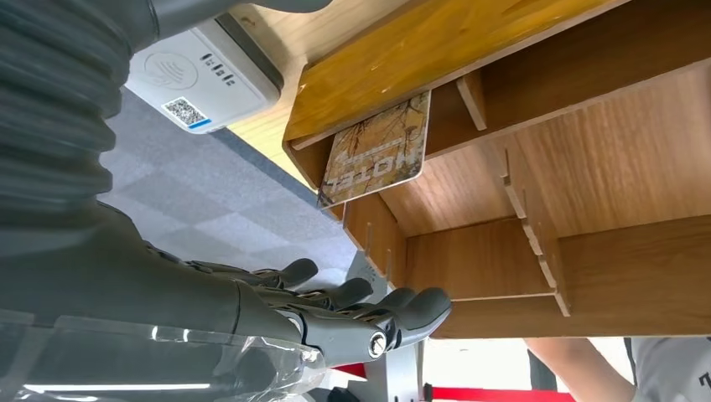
Is the separation between the point at [498, 22] and the camera under 2.9 inches? (yes/no)
no
How far does the point at [183, 42] lie from the point of view of this shot (inches)? Answer in a sentence.
I'd say 7.2 inches.
Checking: how far is the point at [496, 108] from my camera right now (inches)? Answer in a sentence.
Its depth is about 5.9 inches.
Tell me how far into the scene the point at [391, 263] sits, measured from the camera. Use inches. Tell me briefly.
About 9.7 inches from the camera.
What distance separates the point at [452, 224] from the camera (inches)? Tell me briefly.
9.9 inches from the camera.
Guess how far the point at [165, 100] is from the lens. Use inches. Answer in a sentence.
The depth is 8.7 inches.
Along the viewing direction, how far away is the point at [376, 62] (inches)? Tell me briefly.
About 6.8 inches.
